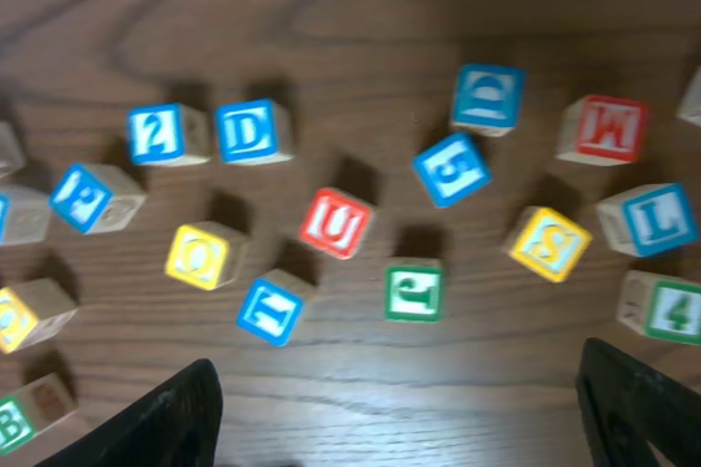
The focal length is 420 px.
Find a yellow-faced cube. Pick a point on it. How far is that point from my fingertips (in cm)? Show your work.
Where the fingertips would meet: at (385, 386), depth ≈ 9.5 cm
Yellow-faced cube: at (548, 241), depth ≈ 21.6 cm
Forward = object depth - fingertip depth = 21.6 - 9.5 = 12.1 cm
Right of the fingertips ≈ 8.3 cm
Down from the fingertips ≈ -2.9 cm
Straight-line distance = √(forward² + right² + down²) = √(12.1² + 8.3² + (-2.9)²) = 15.0 cm
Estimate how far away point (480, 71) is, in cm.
21.2
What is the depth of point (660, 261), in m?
0.240
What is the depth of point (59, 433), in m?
0.285
